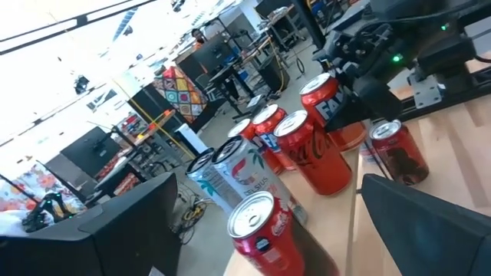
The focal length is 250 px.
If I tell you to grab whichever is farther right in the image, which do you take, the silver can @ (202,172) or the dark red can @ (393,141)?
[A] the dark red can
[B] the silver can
A
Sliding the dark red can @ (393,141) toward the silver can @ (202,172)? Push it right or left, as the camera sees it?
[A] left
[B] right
A
